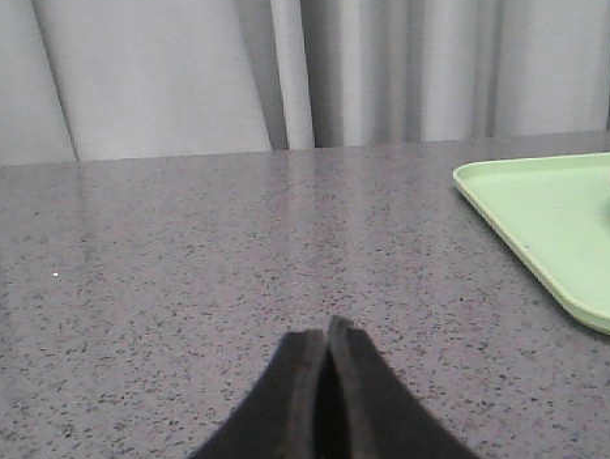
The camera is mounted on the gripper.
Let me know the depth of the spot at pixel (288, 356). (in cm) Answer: ~9.9 centimetres
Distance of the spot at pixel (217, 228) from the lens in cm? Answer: ~45.9 centimetres
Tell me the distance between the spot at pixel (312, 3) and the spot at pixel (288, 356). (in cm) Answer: ~55.6 centimetres
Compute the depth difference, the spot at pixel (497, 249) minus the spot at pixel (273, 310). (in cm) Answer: ~5.7 centimetres
